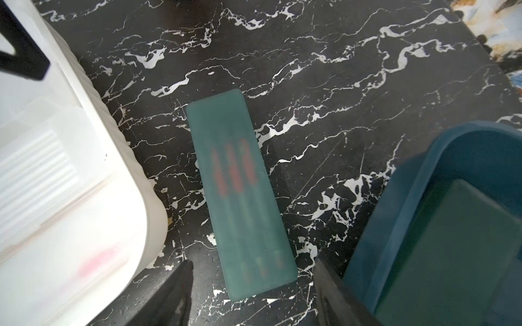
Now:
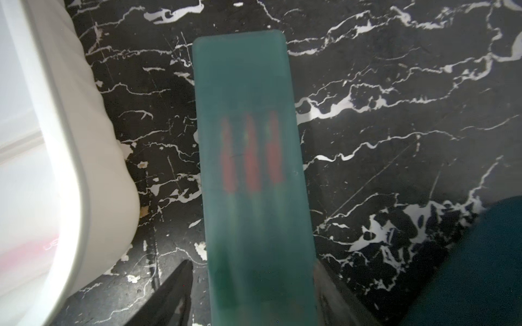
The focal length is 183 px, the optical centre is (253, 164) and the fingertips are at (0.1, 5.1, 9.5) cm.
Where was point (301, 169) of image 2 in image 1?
[266, 171]
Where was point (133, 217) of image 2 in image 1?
[165, 225]
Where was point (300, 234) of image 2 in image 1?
[273, 213]
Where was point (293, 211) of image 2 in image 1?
[266, 199]
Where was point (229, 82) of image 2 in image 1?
[212, 126]
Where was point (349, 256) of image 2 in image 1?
[312, 222]
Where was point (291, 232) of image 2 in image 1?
[265, 211]
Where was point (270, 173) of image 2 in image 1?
[246, 177]
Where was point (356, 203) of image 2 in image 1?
[310, 186]
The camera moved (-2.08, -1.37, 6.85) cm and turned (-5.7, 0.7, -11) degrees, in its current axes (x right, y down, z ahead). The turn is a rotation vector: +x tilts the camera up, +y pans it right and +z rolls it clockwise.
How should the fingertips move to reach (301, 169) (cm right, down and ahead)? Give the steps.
Match in image 1: (266, 171)
Lens distortion: small
With the camera's turn undone = (266, 171) rotated by (5.7, -0.7, 11) degrees = (264, 155)
Parallax in x = 264 - 301 = -37 px
Pixels from centre = 264 - 253 = 11 px
Depth = (focal length * move right - pixels from centre * move ahead) / parallax = (183 * (-2.08) - 11 * 6.85) / (-37) = (-380.64 - 75.35) / (-37) = -455.99 / (-37) = 12.3 cm
Right of the camera = (x - centre x) * depth / focal length = (301 - 253) * 12.3 / 183 = 3.2 cm
Down from the camera = (y - centre y) * depth / focal length = (169 - 164) * 12.3 / 183 = 0.3 cm
From the fingertips = (right, down, depth) - fingertips = (3.2, 0.3, 12.3) - (0.1, 5.1, 9.5) = (3.1, -4.8, 2.8) cm
If I closed now, would that point be between the fingertips? no
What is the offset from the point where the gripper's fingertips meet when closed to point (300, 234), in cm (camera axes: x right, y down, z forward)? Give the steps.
Match in image 1: (273, 213)
Lens distortion: small
With the camera's turn undone = (273, 213) rotated by (5.7, -0.7, 11) degrees = (263, 197)
Parallax in x = 263 - 300 = -37 px
Pixels from centre = 263 - 253 = 10 px
Depth = (focal length * move right - pixels from centre * move ahead) / parallax = (183 * (-2.08) - 10 * 6.85) / (-37) = (-380.64 - 68.5) / (-37) = -449.14 / (-37) = 12.1 cm
Right of the camera ≈ 3.2 cm
Down from the camera ≈ 4.3 cm
From the fingertips = (right, down, depth) - fingertips = (3.2, 4.3, 12.1) - (0.1, 5.1, 9.5) = (3.1, -0.8, 2.6) cm
If I closed now, would that point be between the fingertips? no
